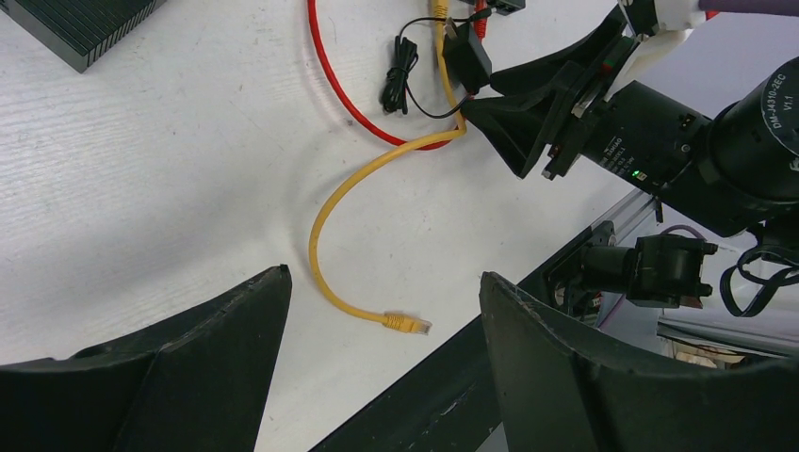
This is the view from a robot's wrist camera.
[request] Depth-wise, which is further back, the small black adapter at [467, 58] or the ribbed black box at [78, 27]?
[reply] small black adapter
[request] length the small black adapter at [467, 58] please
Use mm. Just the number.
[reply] 62
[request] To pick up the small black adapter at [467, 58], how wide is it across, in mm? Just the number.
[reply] 35
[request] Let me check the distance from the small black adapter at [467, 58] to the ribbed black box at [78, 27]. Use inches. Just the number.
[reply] 11.0
